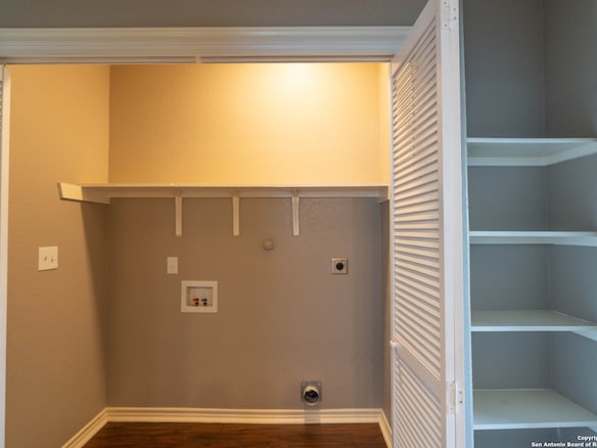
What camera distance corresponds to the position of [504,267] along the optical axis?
1622mm

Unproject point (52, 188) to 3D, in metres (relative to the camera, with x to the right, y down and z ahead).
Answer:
(-1.41, -0.20, 2.00)

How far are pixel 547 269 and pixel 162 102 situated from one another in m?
2.58

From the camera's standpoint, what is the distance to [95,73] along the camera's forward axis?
94.7 inches

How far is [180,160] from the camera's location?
2.58 meters

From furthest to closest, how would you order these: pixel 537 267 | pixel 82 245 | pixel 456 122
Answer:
pixel 82 245 > pixel 537 267 > pixel 456 122

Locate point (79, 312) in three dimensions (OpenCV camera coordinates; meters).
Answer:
(-1.39, 0.56, 2.22)

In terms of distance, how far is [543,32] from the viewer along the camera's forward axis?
1627mm

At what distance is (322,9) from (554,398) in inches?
74.0

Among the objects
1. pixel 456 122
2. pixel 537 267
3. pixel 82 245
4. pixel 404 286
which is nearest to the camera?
pixel 456 122

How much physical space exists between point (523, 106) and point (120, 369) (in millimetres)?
2944

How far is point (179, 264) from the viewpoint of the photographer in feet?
8.30

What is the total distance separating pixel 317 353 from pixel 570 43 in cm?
220

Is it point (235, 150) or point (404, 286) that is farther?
point (235, 150)

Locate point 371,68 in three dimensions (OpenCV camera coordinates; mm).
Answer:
(527, -1125, 2555)

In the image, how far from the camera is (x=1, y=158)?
139 cm

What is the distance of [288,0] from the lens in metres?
1.40

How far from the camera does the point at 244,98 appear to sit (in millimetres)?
2572

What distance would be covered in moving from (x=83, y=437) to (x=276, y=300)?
1504mm

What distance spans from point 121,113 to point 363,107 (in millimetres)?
1767

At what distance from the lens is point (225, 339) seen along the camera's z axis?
8.26 ft

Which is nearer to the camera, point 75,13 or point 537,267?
point 75,13
